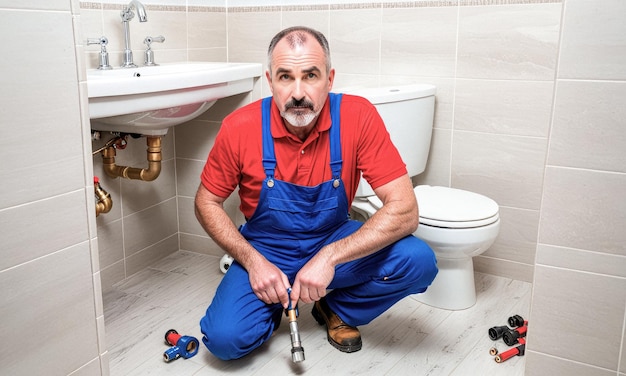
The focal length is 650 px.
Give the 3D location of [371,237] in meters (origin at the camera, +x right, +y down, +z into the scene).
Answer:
(0.16, 0.14, 1.81)

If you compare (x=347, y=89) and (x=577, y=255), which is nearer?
(x=577, y=255)

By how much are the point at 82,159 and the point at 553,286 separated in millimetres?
1114

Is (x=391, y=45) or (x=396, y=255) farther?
(x=391, y=45)

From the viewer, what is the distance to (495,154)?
246cm

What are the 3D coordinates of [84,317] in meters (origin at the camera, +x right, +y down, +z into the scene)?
(-0.53, 0.30, 1.51)

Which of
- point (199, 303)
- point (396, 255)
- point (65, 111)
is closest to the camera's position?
point (65, 111)

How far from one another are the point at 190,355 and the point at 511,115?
1405 mm

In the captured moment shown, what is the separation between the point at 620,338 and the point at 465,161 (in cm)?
114

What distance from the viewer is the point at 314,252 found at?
1.94 meters

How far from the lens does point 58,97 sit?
4.42ft

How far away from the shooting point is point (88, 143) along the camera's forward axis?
1445mm

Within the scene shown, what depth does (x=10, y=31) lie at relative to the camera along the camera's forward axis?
48.5 inches

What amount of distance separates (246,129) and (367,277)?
22.1 inches

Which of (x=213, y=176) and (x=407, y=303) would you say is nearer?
(x=213, y=176)

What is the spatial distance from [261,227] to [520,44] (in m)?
1.14

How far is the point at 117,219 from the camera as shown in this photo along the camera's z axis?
2449 mm

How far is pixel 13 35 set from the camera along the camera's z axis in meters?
1.24

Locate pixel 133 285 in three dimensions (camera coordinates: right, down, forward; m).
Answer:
(-0.68, 0.37, 2.48)

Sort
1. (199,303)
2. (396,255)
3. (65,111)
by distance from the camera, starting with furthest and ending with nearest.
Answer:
(199,303), (396,255), (65,111)

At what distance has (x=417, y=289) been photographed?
76.6 inches

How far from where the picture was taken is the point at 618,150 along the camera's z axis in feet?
4.58

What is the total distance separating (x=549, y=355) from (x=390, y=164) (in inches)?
26.0
